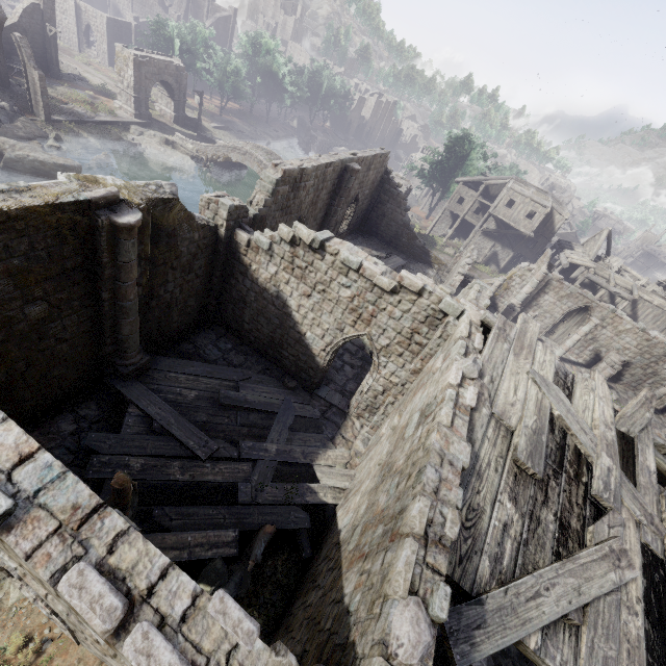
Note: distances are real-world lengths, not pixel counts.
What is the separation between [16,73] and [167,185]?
1684 inches

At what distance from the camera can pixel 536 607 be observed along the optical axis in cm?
545

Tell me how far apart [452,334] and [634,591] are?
6.59 meters

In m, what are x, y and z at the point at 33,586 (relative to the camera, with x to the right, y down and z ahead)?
(-4.29, 3.64, 4.78)

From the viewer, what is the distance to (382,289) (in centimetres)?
1104

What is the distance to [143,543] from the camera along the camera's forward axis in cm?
357

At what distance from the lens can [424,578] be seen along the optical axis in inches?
172

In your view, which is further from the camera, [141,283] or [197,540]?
[141,283]

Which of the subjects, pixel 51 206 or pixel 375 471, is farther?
pixel 375 471

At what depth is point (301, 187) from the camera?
1602 cm

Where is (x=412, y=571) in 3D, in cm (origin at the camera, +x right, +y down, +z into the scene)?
(104, 312, 435)

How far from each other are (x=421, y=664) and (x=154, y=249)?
11.0 meters

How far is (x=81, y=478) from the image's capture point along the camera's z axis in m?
9.46

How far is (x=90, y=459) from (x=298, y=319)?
7.95 metres

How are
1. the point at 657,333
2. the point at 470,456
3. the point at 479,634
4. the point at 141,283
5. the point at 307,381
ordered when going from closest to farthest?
the point at 479,634
the point at 470,456
the point at 141,283
the point at 307,381
the point at 657,333

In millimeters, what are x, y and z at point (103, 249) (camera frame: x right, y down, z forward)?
(-5626, -2054, 8164)

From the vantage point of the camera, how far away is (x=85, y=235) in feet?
25.7

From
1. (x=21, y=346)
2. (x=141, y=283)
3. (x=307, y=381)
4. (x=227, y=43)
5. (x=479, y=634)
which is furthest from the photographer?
(x=227, y=43)

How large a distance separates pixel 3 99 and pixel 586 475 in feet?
154

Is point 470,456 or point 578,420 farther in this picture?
point 578,420

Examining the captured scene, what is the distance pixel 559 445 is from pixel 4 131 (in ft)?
134

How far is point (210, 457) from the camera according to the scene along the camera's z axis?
10.4 metres

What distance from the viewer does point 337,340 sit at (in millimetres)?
12703
